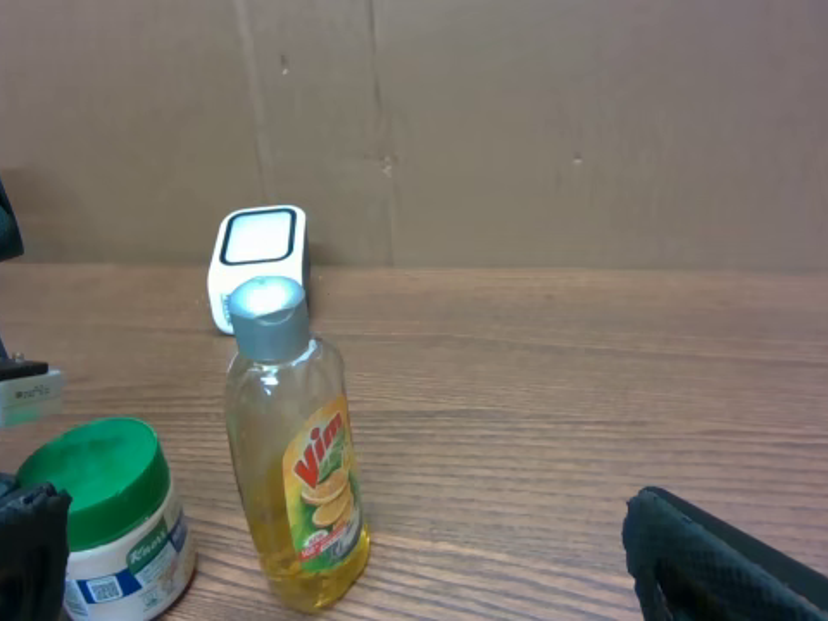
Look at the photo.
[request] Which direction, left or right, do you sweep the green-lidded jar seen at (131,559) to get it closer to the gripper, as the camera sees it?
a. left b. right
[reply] b.
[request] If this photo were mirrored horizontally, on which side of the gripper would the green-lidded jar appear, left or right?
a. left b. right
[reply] b.
